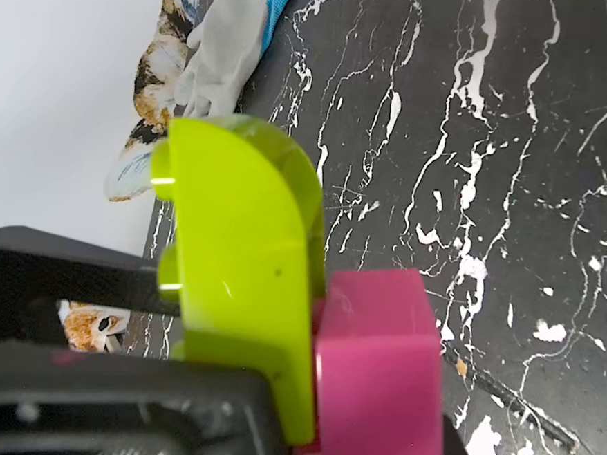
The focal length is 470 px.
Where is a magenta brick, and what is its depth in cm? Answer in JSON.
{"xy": [376, 399], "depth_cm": 7.5}
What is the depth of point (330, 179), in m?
0.33
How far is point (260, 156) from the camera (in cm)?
7.4
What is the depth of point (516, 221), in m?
0.23
